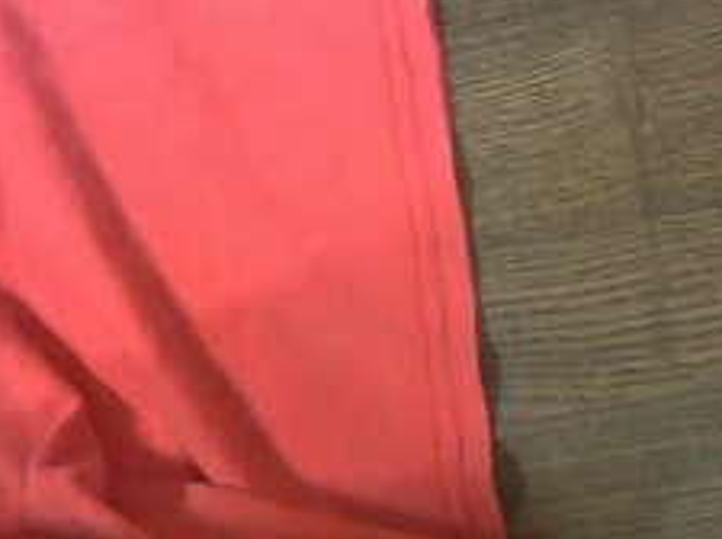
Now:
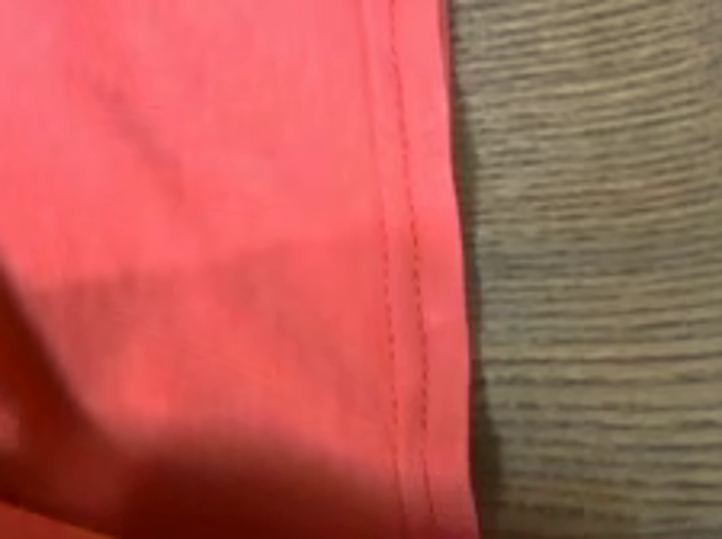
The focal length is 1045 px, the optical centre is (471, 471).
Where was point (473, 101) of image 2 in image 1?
[466, 141]
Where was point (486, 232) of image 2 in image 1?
[480, 221]
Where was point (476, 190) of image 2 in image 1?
[472, 197]
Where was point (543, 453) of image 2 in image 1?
[528, 361]
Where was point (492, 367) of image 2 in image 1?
[490, 307]
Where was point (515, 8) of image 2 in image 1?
[488, 83]
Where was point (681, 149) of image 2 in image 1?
[598, 158]
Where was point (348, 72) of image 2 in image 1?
[386, 130]
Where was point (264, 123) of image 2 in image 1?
[333, 166]
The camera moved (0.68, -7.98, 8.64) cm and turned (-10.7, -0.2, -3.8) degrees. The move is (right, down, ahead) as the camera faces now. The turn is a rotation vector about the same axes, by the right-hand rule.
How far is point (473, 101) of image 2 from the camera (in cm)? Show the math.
Match in image 1: (466, 141)
Lens distortion: small
Without the rotation = (466, 141) rotated by (10.7, 0.2, 3.8) degrees = (500, -89)
Disparity in y = -89 - 101 = -190 px
Pixels from centre = -89 - 471 = -560 px
Depth = (focal length * move down - pixels from centre * move ahead) / disparity = (1045 * (-7.98) - (-560) * 8.64) / (-190) = (-8339.1 - (-4838.4)) / (-190) = -3500.7 / (-190) = 18.4 cm
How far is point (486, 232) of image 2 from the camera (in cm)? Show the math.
Match in image 1: (480, 221)
Lens distortion: small
Without the rotation = (480, 221) rotated by (10.7, 0.2, 3.8) degrees = (509, 4)
Disparity in y = 4 - 232 = -228 px
Pixels from centre = 4 - 471 = -467 px
Depth = (focal length * move down - pixels from centre * move ahead) / disparity = (1045 * (-7.98) - (-467) * 8.64) / (-228) = (-8339.1 - (-4034.88)) / (-228) = -4304.22 / (-228) = 18.9 cm
